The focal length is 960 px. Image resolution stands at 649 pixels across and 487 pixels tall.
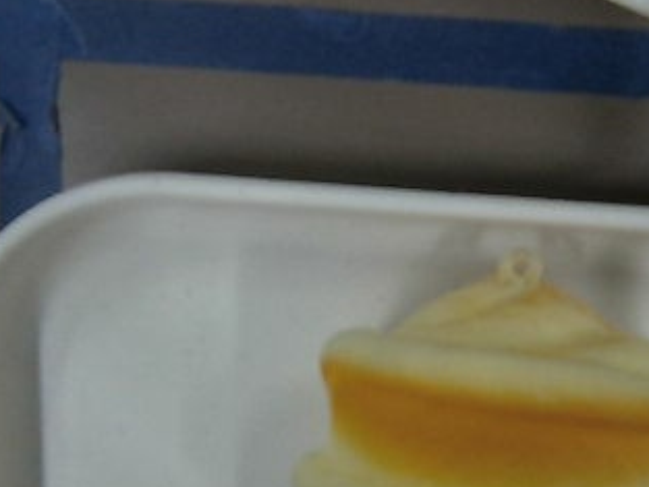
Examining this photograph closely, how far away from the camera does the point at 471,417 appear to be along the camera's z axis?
0.115 m

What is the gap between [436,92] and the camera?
0.147 m

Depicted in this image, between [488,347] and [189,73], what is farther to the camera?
[189,73]

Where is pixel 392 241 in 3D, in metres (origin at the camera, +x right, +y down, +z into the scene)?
(0.011, 0.000, 0.149)

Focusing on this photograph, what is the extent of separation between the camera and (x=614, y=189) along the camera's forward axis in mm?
146

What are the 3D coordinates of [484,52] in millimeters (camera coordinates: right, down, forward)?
(24, -29, 145)

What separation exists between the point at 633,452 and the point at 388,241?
51mm

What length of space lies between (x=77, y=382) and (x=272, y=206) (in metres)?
0.044

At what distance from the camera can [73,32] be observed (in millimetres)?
152

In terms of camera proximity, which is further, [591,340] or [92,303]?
[92,303]

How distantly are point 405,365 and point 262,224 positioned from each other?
0.137ft

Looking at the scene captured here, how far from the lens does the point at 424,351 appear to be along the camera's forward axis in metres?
0.119

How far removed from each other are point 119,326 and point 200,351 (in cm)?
1.3

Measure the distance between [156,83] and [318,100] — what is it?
2.4 cm

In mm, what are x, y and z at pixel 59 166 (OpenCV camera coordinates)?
(-40, -12, 155)

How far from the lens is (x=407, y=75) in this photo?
147mm

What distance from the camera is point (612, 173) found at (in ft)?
0.479

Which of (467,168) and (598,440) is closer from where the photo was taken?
(598,440)

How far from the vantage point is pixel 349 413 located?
0.123 metres

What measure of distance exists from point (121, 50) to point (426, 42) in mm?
46

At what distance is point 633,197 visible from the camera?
0.146 m
